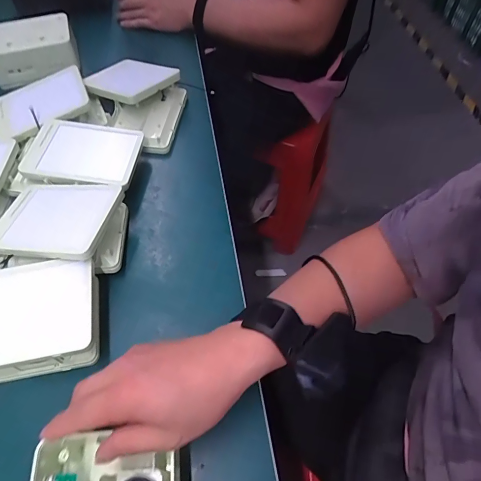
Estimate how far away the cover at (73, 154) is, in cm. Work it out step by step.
Edge pixels: (27, 150), (136, 163)
True span ~ 14.3 cm
Span in the image = sqrt((136 - 27)**2 + (163 - 150)**2) = 110 px
Focal length ~ 360 px
Depth = focal length * true span / span in the image = 360 * 14.3 / 110 = 46.8 cm
